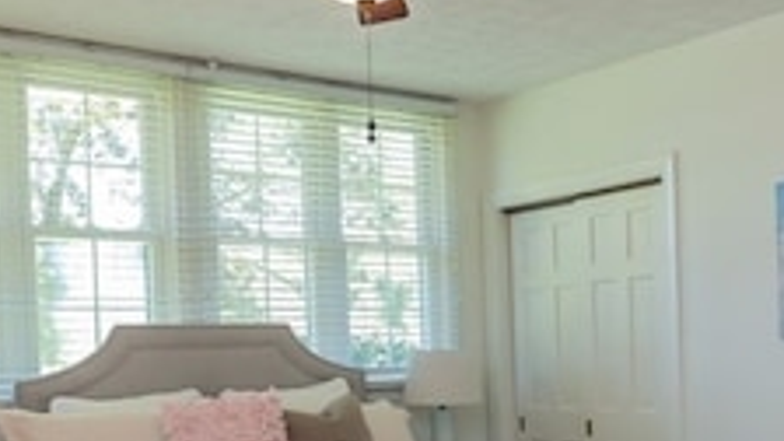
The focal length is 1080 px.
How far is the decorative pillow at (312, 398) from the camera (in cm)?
451.0
